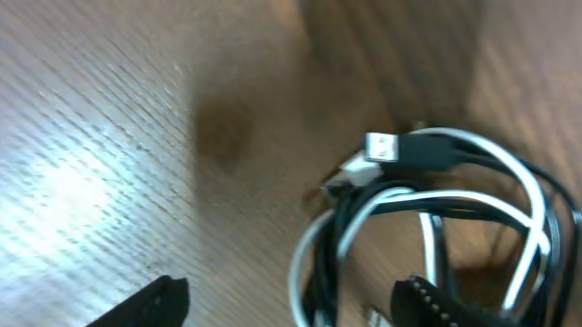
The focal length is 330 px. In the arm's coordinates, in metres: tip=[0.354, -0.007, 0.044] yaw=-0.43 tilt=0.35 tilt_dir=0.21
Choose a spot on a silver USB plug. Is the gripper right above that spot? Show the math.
Silver USB plug: pixel (381, 147)
Going straight down, the gripper lands at: (255, 225)
Error right in the picture: about 0.053 m
Error up in the picture: about 0.036 m
Picture right, in the arm's axes = (cos(yaw), sin(yaw)) = (cos(-0.43), sin(-0.43)) = (0.909, -0.417)
Picture up, in the arm's axes = (-sin(yaw), cos(yaw)) = (0.417, 0.909)
Move = error right * picture right + error up * picture up = 0.053 * (0.909, -0.417) + 0.036 * (0.417, 0.909) = (0.063, 0.011) m
New position = tip + move = (0.354, -0.007) + (0.063, 0.011) = (0.417, 0.004) m
Length of the move = sqrt(0.063^2 + 0.011^2) = 0.064 m
Lined up (within 0.02 m)? 0.064 >= 0.02, so no
